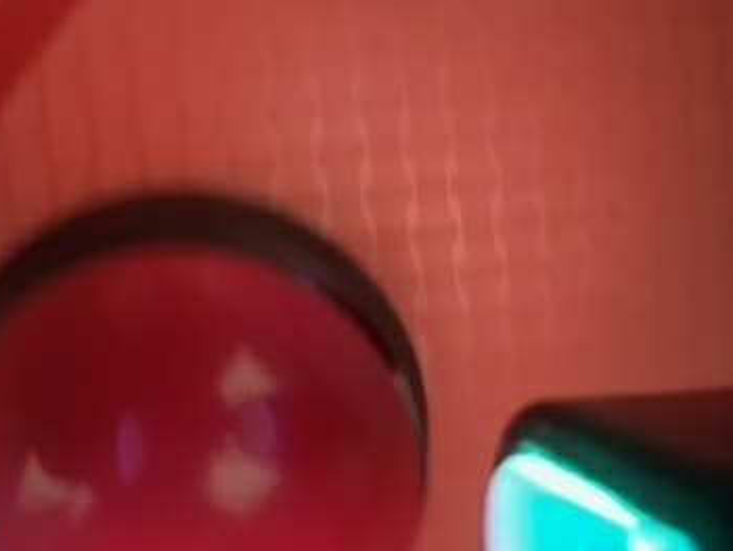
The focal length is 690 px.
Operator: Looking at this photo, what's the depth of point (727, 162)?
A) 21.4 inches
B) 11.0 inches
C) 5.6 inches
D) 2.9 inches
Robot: C) 5.6 inches
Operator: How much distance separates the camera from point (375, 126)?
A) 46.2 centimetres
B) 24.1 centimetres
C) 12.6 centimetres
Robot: C) 12.6 centimetres
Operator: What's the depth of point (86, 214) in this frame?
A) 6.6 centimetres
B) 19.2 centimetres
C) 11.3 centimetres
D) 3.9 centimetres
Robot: C) 11.3 centimetres
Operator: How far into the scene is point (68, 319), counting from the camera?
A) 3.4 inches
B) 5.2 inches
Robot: A) 3.4 inches
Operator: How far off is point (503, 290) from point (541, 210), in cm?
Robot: 1.6 centimetres.
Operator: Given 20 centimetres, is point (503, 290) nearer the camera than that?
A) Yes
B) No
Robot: A) Yes
